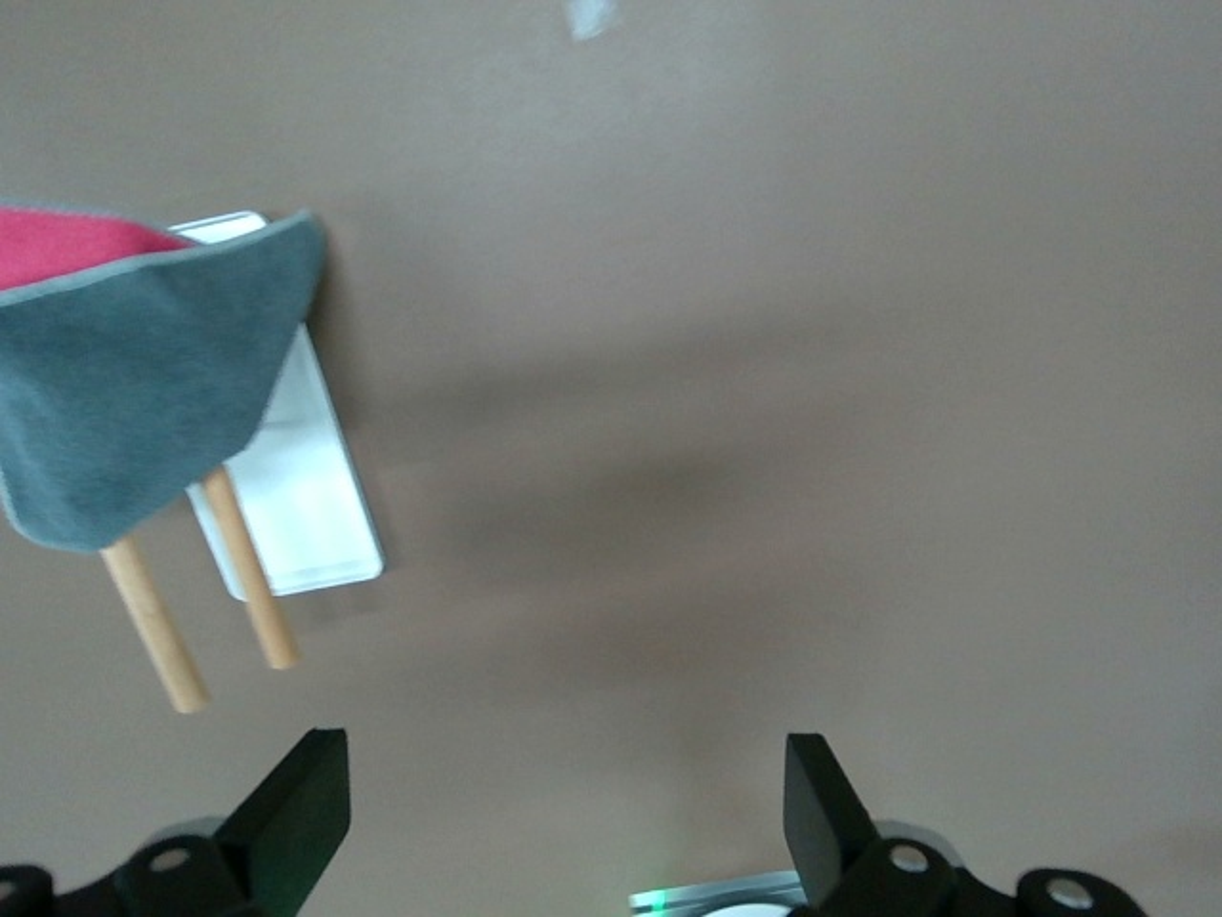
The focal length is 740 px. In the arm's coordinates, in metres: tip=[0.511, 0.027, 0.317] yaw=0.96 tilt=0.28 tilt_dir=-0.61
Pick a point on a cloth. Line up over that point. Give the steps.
Cloth: pixel (146, 339)
Spot straight below the gripper: (599, 381)
Offset right in the image ≈ -0.204 m
Offset up in the image ≈ 0.054 m
Image right, in the arm's axes = (cos(yaw), sin(yaw)) = (cos(0.96), sin(0.96)) = (0.574, 0.819)
Image up, in the arm's axes = (-sin(yaw), cos(yaw)) = (-0.819, 0.574)
Move = offset right × image right + offset up × image up = -0.204 × (0.574, 0.819) + 0.054 × (-0.819, 0.574) = (-0.161, -0.136) m
Target = tip + move = (0.511, 0.027) + (-0.161, -0.136) = (0.350, -0.109) m
Distance to move = √((-0.161)² + (-0.136)²) = 0.211 m
Lined up already (within 0.02 m)? 0.211 ≥ 0.02, so no
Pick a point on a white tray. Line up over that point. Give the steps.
White tray: pixel (298, 491)
Spot straight below the gripper: (599, 381)
Offset right in the image ≈ -0.198 m
Offset up in the image ≈ -0.069 m
Image right, in the arm's axes = (cos(yaw), sin(yaw)) = (cos(0.96), sin(0.96)) = (0.574, 0.819)
Image up, in the arm's axes = (-sin(yaw), cos(yaw)) = (-0.819, 0.574)
Move = offset right × image right + offset up × image up = -0.198 × (0.574, 0.819) + (-0.069) × (-0.819, 0.574) = (-0.057, -0.202) m
Target = tip + move = (0.511, 0.027) + (-0.057, -0.202) = (0.454, -0.175) m
Distance to move = √((-0.057)² + (-0.202)²) = 0.210 m
Lined up already (within 0.02 m)? 0.210 ≥ 0.02, so no
